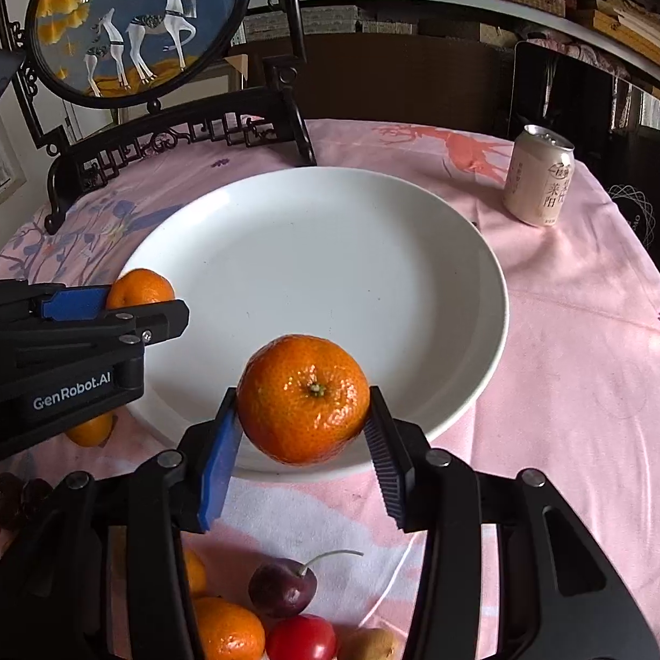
Does the mandarin @ x=302, y=399 fit in 0.08 m of space side to side? Return a boolean.
True
I want to know how far the pale drink can @ x=541, y=163 is from the mandarin @ x=302, y=399.
0.284 m.
